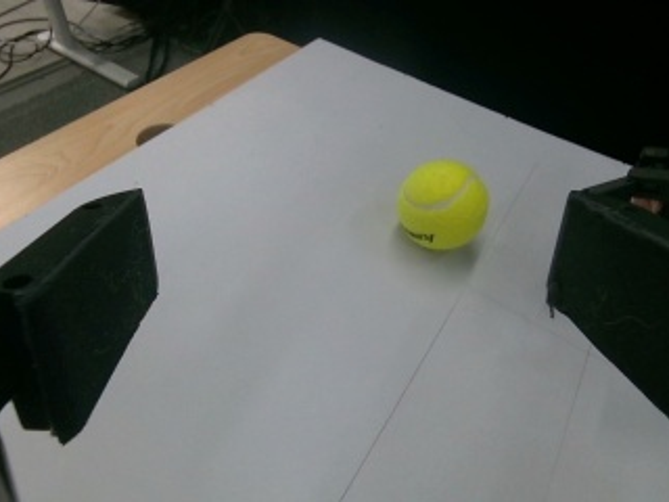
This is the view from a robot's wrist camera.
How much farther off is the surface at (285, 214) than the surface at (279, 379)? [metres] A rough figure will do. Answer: That's about 0.09 m.
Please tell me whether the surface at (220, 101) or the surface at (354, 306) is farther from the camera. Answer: The surface at (220, 101) is deeper.
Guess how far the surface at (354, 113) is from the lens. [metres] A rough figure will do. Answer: Somewhere near 0.47 m.
